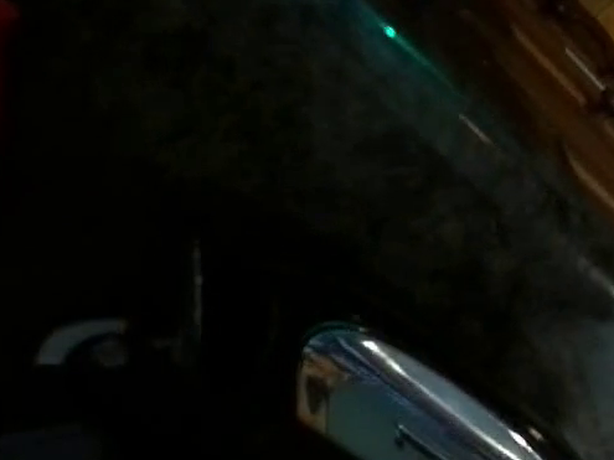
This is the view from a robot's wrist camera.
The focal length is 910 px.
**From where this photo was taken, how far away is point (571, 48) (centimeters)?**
67.6 cm.

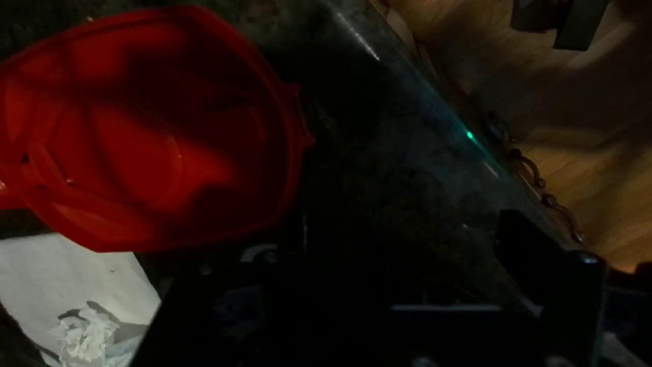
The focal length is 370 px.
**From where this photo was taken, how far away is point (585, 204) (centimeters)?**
110.3 cm.

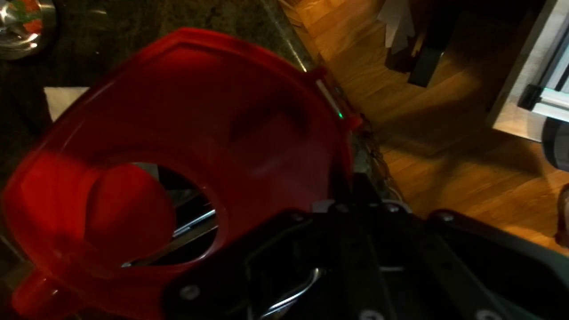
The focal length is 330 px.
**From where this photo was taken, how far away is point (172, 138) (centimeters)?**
17.7 cm.

